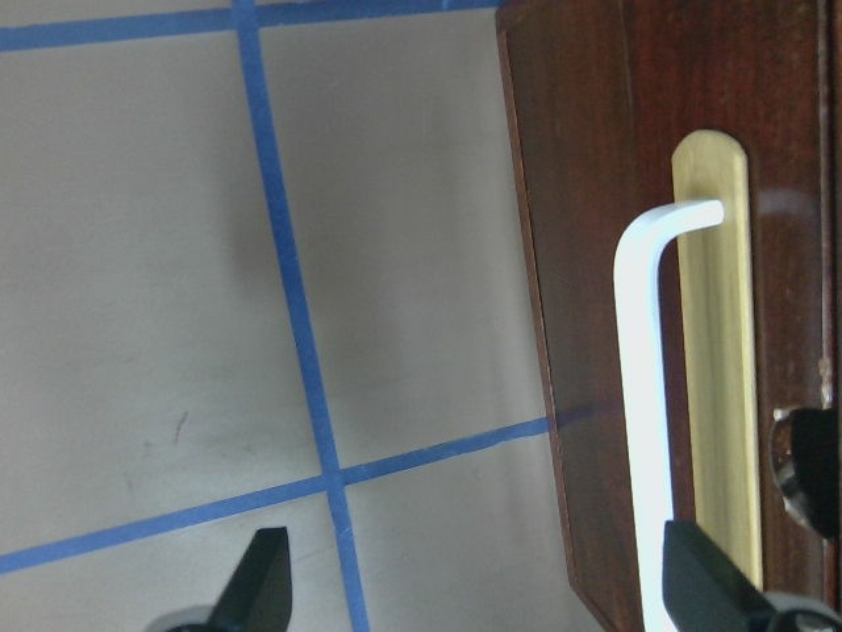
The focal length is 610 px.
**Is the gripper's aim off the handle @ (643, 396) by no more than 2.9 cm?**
no

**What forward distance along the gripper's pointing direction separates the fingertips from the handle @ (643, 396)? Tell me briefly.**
About 3.5 cm along the axis.

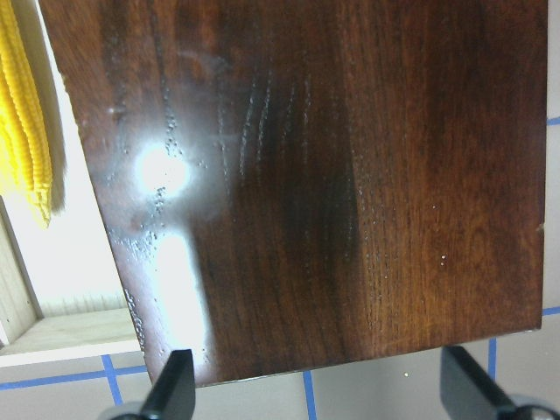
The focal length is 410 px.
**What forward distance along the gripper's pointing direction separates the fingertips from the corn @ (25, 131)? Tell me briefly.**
About 11.5 cm along the axis.

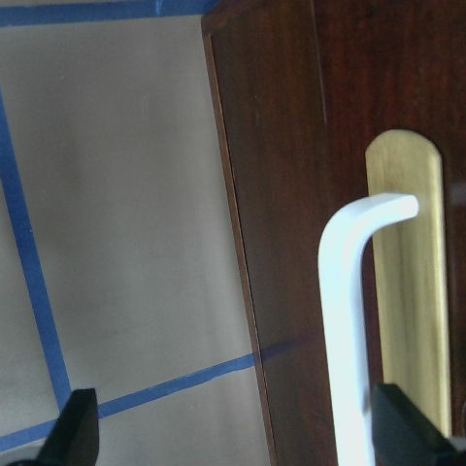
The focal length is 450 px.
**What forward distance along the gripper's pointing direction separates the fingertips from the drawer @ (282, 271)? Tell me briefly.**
About 9.7 cm along the axis.

